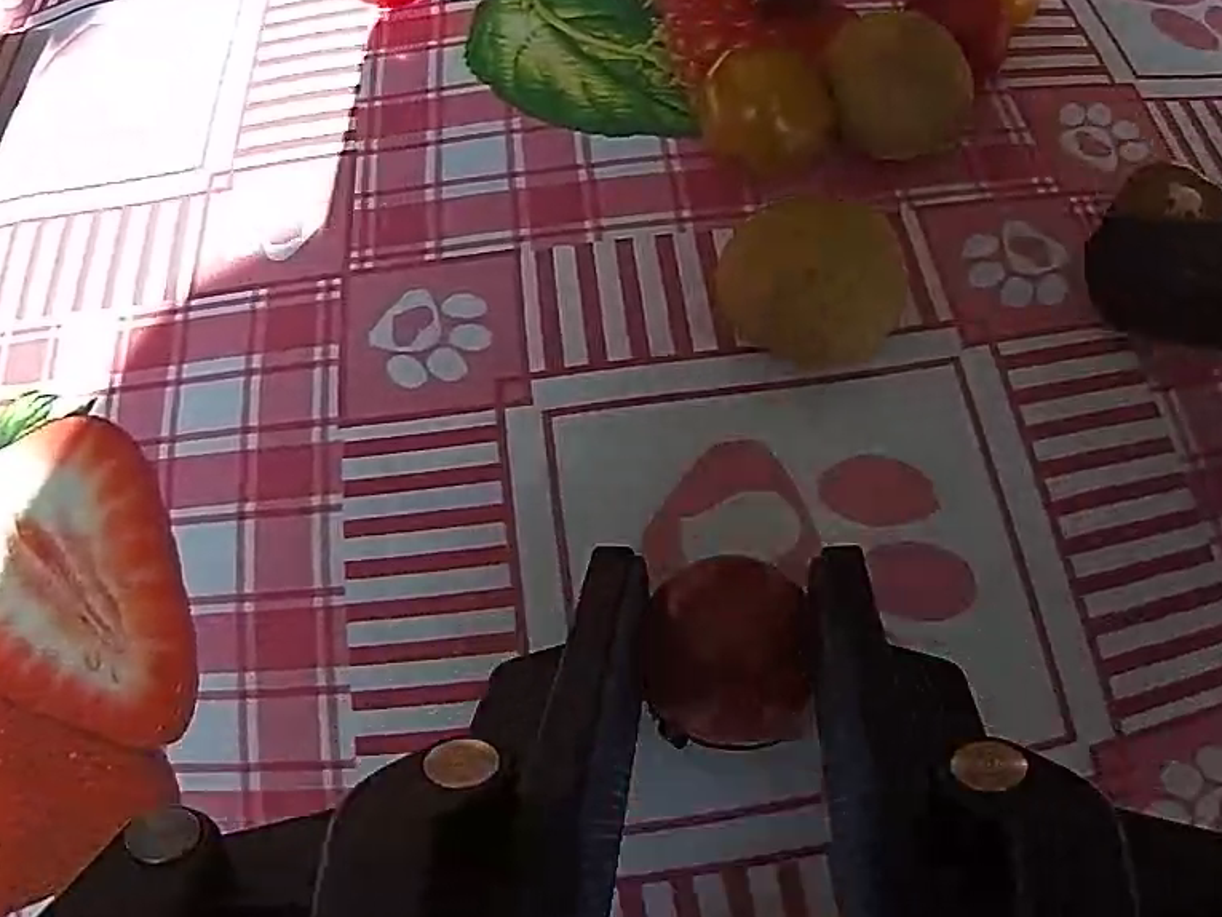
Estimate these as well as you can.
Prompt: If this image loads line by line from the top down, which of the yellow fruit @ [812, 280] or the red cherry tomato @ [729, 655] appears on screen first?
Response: The yellow fruit.

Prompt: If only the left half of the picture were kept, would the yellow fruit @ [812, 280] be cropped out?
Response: Yes.

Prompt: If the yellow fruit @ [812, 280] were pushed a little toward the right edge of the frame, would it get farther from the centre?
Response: Yes.

